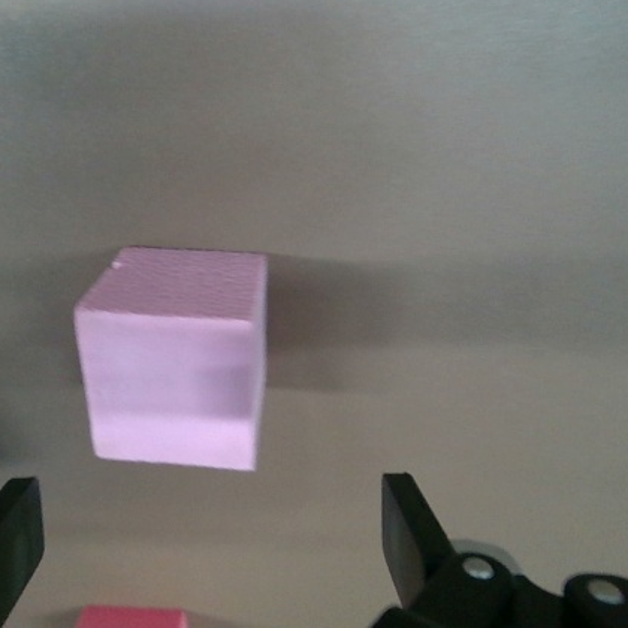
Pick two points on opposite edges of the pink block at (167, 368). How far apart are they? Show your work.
Real span: about 8.3 cm
Endpoints: (163, 462), (174, 250)
Apparent span = sqrt((174 - 163)^2 + (462 - 250)^2) = 212 px
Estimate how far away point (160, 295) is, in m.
0.204
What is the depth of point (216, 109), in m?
0.219
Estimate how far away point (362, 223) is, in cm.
23.2
